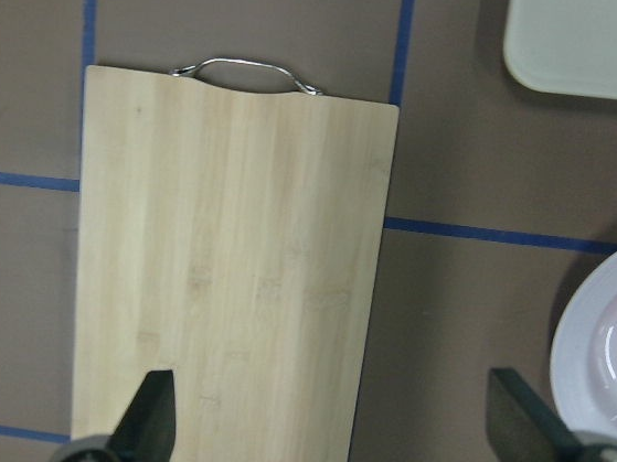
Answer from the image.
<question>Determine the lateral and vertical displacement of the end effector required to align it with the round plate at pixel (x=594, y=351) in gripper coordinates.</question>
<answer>right 236 mm, down 95 mm</answer>
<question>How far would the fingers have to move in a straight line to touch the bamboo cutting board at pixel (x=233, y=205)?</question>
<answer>264 mm</answer>
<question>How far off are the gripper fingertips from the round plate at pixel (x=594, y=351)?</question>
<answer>355 mm</answer>
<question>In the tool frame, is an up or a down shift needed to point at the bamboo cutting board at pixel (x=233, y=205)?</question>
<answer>up</answer>
